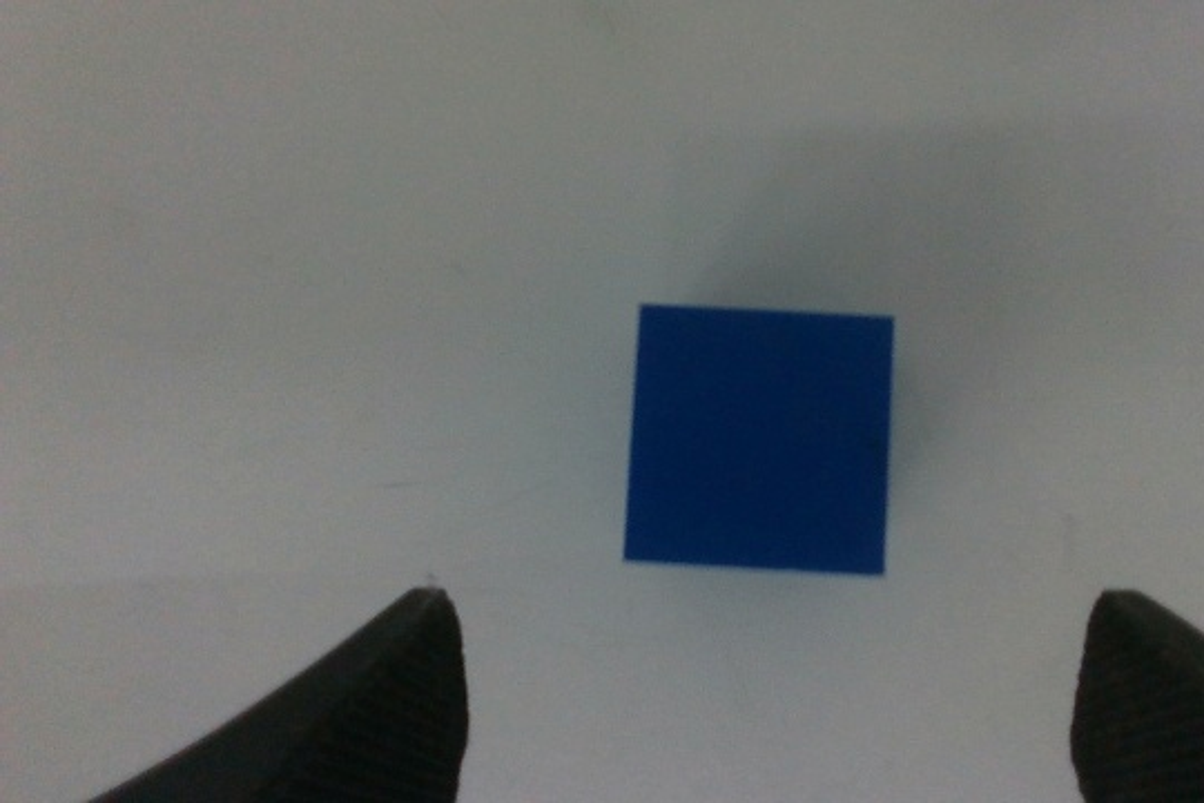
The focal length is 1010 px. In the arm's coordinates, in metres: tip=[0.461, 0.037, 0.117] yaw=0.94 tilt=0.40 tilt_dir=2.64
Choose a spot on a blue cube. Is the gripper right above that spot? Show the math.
Blue cube: pixel (759, 438)
Going straight down, the gripper lands at: (769, 586)
Error right in the image ≈ -0.002 m
Error up in the image ≈ 0.028 m
Image right, in the arm's axes = (cos(yaw), sin(yaw)) = (cos(0.94), sin(0.94)) = (0.590, 0.808)
Image up, in the arm's axes = (-sin(yaw), cos(yaw)) = (-0.808, 0.590)
Move = error right × image right + error up × image up = -0.002 × (0.590, 0.808) + 0.028 × (-0.808, 0.590) = (-0.024, 0.015) m
Target = tip + move = (0.461, 0.037) + (-0.024, 0.015) = (0.437, 0.052) m
Distance to move = √((-0.024)² + 0.015²) = 0.028 m
Lined up (within 0.02 m)? 0.028 ≥ 0.02, so no
